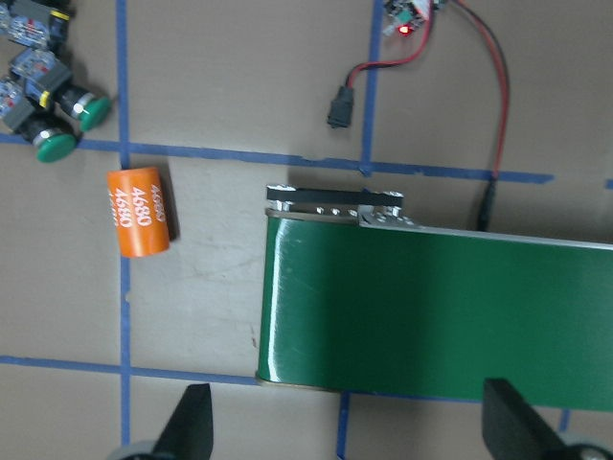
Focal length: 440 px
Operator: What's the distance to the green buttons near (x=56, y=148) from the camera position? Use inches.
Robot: Its depth is about 16.6 in.
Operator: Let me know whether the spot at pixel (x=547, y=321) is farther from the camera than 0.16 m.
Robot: Yes
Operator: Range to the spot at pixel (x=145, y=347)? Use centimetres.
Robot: The camera is 47.9 cm from the spot at pixel (x=145, y=347).
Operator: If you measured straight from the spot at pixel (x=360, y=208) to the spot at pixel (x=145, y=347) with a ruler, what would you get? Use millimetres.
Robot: Close to 278 mm.
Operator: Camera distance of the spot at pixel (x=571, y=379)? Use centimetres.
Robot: 39.9 cm.
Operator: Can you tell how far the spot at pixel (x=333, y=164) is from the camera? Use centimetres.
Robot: I'd say 43.8 cm.
